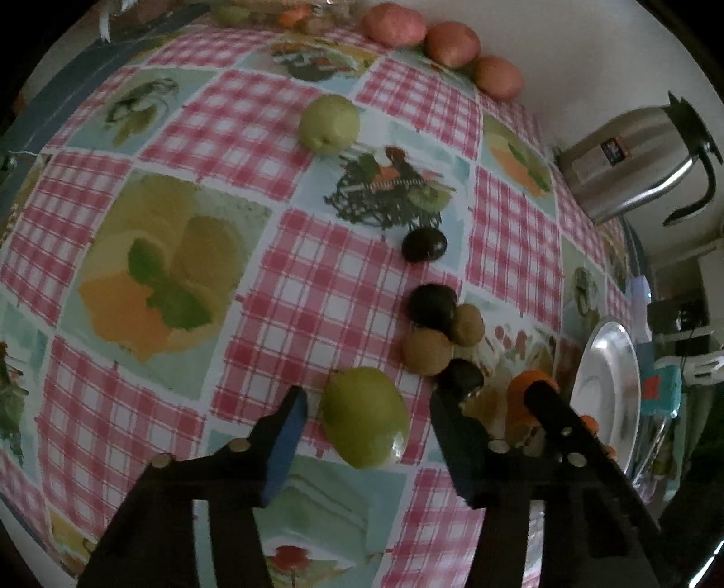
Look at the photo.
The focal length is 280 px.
Point to a green pear-like fruit. (364, 419)
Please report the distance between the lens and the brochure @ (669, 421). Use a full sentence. I don't see the brochure anywhere in the frame.
